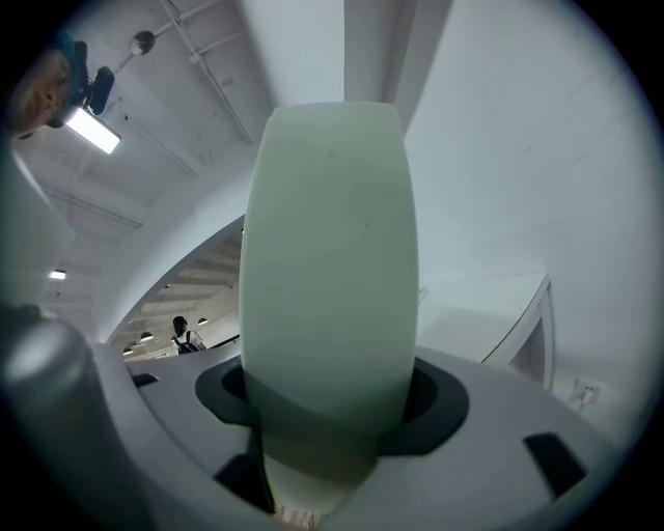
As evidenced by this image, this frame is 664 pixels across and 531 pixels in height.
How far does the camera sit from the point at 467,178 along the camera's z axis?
0.327 m

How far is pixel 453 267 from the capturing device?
56.9cm

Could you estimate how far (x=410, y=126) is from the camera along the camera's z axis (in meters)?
0.383

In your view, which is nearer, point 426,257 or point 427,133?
point 427,133

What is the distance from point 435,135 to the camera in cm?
33.2

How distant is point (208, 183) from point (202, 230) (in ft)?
2.206

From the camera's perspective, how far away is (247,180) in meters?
1.581

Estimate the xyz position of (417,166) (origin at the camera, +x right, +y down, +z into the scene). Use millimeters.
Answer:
(310, -355, 475)

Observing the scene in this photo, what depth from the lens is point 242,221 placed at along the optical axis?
5.423 ft

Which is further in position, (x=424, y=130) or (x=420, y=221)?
(x=420, y=221)

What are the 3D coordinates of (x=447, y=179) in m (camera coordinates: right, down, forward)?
(0.364, -0.265, 0.393)

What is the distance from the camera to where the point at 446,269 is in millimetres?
622

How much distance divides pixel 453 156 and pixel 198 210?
2.421 meters

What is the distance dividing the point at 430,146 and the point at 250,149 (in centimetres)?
214.9

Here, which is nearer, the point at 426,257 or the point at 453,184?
the point at 453,184

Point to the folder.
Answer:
(330, 259)

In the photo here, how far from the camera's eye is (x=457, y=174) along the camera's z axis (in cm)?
35.1

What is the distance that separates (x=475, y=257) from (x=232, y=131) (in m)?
2.688
